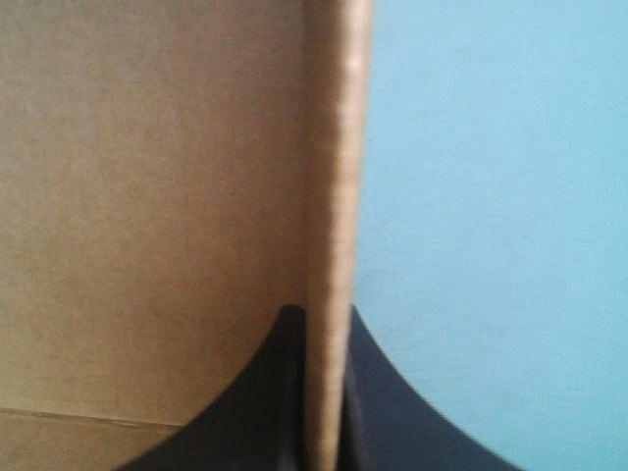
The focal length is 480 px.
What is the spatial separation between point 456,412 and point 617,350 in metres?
0.111

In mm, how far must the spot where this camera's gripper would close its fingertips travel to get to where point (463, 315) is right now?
192

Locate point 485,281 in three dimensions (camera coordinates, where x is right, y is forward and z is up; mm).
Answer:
(99, 278, -39)

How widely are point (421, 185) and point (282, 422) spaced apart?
19.4 cm

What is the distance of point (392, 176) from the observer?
0.249m

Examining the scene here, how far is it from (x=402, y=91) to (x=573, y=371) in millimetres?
218

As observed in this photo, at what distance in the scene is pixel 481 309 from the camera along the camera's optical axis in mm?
287

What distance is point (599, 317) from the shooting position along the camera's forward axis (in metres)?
0.296

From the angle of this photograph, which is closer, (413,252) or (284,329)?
(284,329)

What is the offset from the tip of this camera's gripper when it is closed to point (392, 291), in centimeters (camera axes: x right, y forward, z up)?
(4.5, 15.9, -1.4)

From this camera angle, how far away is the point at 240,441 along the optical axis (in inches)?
2.59

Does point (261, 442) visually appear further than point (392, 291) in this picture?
No

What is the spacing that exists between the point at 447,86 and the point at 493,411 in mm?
217

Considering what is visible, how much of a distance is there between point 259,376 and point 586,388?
31.4 cm

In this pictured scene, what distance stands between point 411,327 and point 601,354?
0.419 feet

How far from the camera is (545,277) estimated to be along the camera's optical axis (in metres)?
0.273

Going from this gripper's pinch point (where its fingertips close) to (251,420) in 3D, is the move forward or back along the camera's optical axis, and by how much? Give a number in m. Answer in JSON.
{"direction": "back", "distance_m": 0.051}

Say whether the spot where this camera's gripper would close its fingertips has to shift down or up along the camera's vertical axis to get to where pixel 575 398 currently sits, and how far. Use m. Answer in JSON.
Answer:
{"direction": "down", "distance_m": 0.091}

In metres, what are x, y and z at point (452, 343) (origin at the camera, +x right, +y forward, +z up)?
(0.087, 0.301, -0.081)

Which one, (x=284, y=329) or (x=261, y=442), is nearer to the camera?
(x=261, y=442)

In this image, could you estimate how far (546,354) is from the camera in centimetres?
31.0

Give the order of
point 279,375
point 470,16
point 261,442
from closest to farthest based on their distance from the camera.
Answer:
point 261,442, point 279,375, point 470,16

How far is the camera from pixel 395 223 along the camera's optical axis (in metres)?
0.260

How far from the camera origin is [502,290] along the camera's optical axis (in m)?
0.281

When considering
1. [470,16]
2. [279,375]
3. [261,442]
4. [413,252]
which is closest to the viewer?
[261,442]

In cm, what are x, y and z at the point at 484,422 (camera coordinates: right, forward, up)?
(11.3, 32.2, -13.8)

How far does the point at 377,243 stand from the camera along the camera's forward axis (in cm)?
26.6
